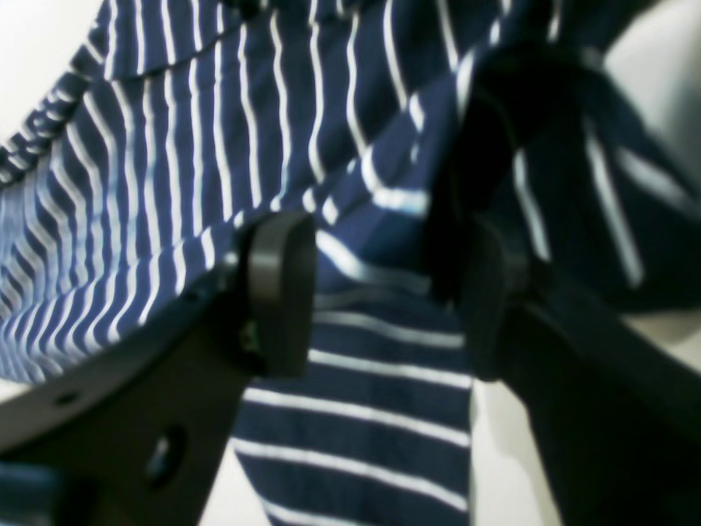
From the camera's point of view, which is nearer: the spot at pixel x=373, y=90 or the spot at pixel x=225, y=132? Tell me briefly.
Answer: The spot at pixel x=373, y=90, by the look of it.
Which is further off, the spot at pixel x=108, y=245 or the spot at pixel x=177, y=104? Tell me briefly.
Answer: The spot at pixel x=108, y=245 lies farther out.
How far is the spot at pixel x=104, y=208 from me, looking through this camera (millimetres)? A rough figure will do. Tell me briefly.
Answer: Roughly 335 mm from the viewpoint.
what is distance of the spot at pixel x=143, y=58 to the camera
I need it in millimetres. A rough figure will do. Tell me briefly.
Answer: Close to 307 mm.
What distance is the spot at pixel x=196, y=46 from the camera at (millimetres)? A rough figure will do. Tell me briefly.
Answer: The spot at pixel x=196, y=46 sits about 277 mm away.
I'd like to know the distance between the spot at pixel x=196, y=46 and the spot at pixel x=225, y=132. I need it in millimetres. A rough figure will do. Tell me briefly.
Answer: Close to 71 mm.
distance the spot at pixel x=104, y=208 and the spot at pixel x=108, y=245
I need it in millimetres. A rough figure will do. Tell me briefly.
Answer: Best guess: 30 mm.
